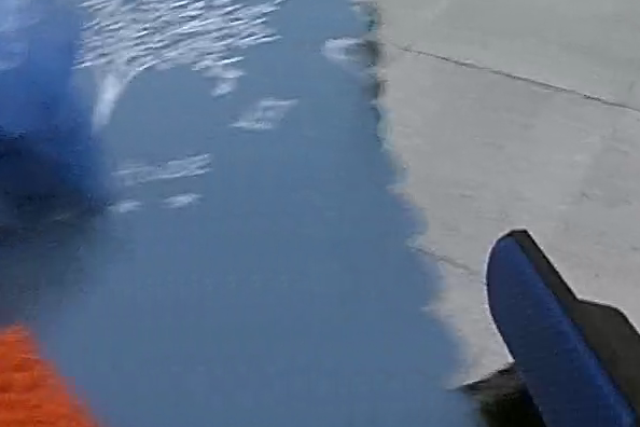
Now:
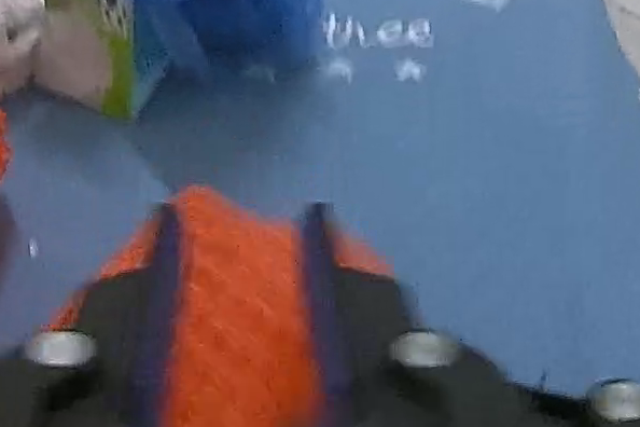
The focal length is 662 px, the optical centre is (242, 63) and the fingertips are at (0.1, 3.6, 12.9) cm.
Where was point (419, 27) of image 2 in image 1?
[202, 158]
